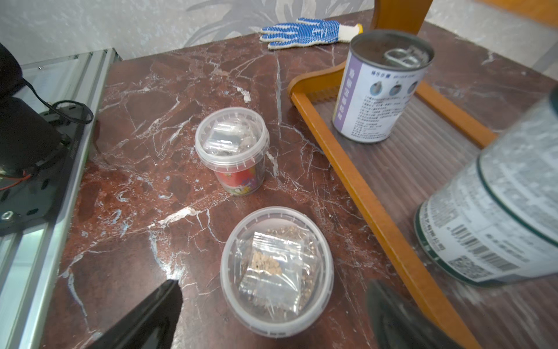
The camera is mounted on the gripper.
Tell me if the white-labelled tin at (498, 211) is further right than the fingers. yes
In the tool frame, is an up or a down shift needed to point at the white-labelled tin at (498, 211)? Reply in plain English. It's up in the gripper's frame.
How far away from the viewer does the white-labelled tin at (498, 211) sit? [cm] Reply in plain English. 10.9 cm, roughly.
